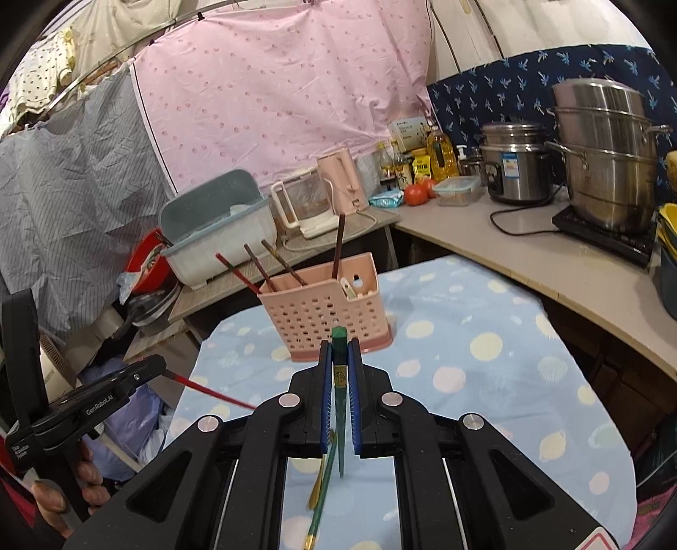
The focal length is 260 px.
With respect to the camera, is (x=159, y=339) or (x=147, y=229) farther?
(x=147, y=229)

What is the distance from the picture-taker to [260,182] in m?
0.989

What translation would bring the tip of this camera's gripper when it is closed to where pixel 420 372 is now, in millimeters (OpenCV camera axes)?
(116, 92, 228)

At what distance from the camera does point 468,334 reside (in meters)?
0.385

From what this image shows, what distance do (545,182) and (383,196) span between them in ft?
2.124

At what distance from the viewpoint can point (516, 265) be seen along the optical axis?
1.441 ft

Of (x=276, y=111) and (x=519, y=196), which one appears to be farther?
(x=276, y=111)

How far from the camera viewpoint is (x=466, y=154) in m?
1.029

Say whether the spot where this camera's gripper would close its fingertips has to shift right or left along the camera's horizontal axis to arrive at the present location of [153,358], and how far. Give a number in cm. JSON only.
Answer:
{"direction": "left", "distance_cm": 16.8}

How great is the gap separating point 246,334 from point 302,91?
3.223 feet

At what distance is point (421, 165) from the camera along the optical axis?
3.318 feet

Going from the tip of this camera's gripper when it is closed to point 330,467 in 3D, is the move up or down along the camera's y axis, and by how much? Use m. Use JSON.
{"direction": "down", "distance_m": 0.187}

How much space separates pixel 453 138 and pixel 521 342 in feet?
3.902

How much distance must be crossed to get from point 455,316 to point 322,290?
0.780ft

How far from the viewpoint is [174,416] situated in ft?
1.264

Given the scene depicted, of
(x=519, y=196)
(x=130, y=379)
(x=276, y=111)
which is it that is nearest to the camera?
(x=130, y=379)

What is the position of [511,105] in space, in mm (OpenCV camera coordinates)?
(664, -694, 674)

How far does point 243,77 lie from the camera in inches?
30.12

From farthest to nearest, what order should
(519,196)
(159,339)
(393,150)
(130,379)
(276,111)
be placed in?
(393,150) → (276,111) → (159,339) → (519,196) → (130,379)

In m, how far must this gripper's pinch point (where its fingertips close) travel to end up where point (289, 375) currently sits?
0.344

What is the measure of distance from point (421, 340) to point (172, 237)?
93.2cm

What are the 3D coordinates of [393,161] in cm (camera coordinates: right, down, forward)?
(25.0, -58.2, 113.1)

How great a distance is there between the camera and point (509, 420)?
23.8 centimetres

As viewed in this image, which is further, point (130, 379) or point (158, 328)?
point (158, 328)

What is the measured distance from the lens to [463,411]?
27.7 cm

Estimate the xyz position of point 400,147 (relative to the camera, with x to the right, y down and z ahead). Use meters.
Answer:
(0.288, -0.663, 1.118)

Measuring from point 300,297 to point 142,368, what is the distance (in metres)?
0.254
